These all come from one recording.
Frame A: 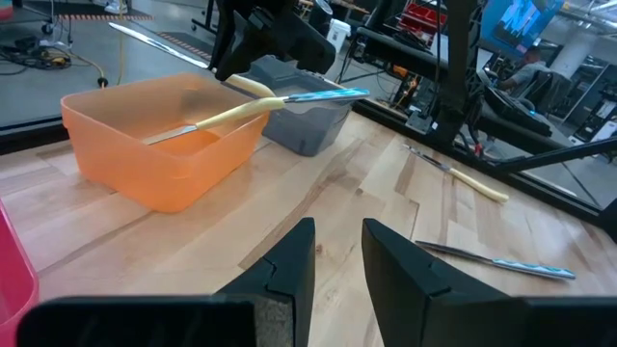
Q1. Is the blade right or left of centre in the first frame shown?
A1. right

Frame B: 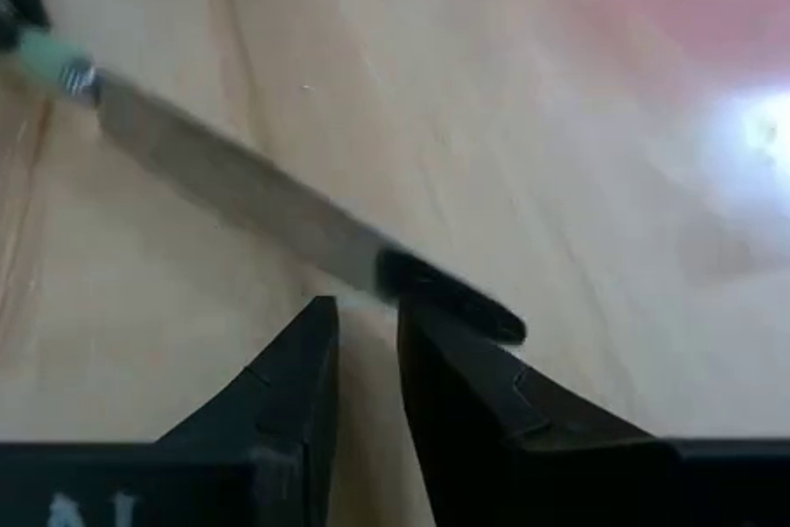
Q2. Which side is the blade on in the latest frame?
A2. left

